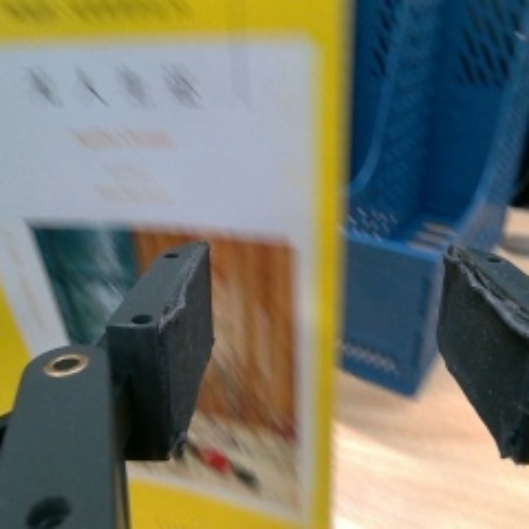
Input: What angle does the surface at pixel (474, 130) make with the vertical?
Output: Around 0 deg
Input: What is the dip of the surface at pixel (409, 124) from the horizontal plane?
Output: Around 89 deg
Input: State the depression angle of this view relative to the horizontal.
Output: Around 28 deg
